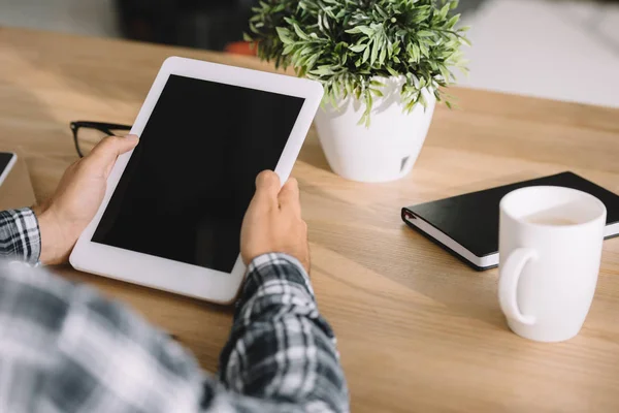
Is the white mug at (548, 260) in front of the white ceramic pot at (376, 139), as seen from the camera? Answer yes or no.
yes

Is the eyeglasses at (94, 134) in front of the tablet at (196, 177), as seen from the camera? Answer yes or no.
no

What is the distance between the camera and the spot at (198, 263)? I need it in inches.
around 41.8 in

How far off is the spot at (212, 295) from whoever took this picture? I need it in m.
around 1.037 m

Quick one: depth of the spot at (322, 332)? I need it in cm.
around 92.7 cm

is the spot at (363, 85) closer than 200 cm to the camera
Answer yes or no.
yes

